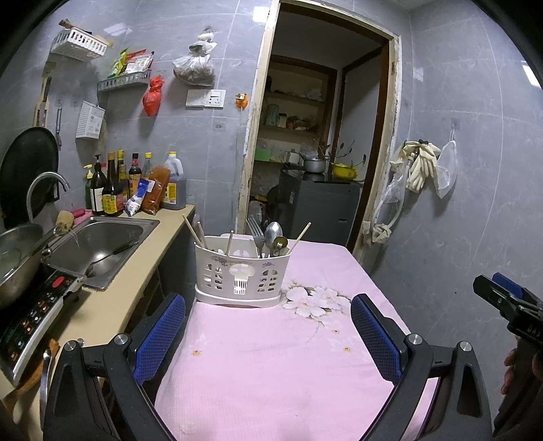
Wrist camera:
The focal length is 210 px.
Estimate the distance between the camera and the white caddy @ [242, 275].
[1] 38 cm
[2] 19 cm
1

Roughly how far is the surface at [180, 307] from the white caddy @ [242, 275] in the actual scene?
[1] 29 cm
[2] 19 cm
1

Which of the surface at [188, 120] or the surface at [293, 201] is the shorter distance from the camera?
[1] the surface at [188, 120]
[2] the surface at [293, 201]
1

